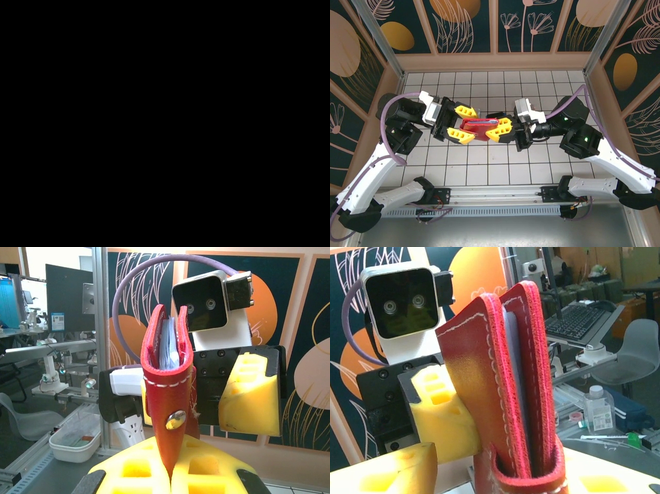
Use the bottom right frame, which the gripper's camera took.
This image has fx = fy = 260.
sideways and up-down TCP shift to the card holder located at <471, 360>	0.005 meters left, then 0.037 meters up
